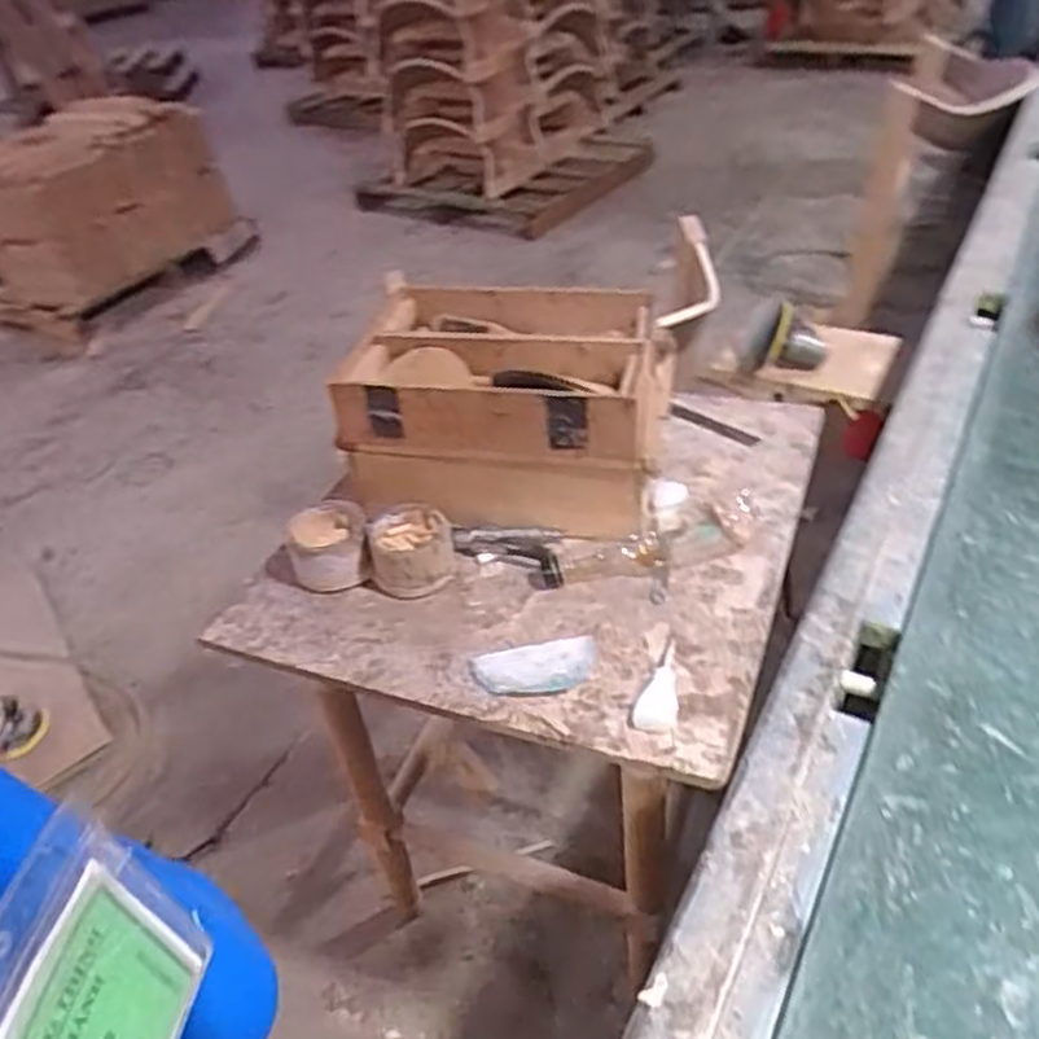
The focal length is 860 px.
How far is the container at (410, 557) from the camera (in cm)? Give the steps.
Edge pixels: (410, 504), (410, 599)
True size ≈ 9.7 cm
Apparent size = 599 − 504 = 95 px
Depth = focal length × true size ÷ apparent size = 860 × 9.7 ÷ 95 = 87.8 cm
